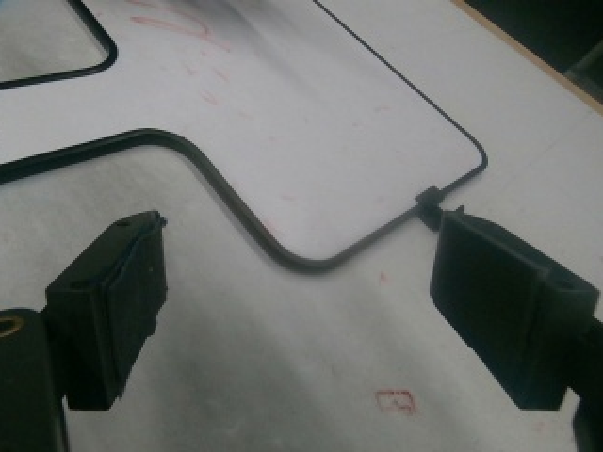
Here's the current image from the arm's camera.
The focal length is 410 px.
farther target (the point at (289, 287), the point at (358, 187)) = The point at (358, 187)
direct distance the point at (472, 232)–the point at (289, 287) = 7 centimeters
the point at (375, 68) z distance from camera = 25 centimeters
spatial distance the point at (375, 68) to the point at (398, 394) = 19 centimeters
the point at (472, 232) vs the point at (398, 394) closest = The point at (472, 232)
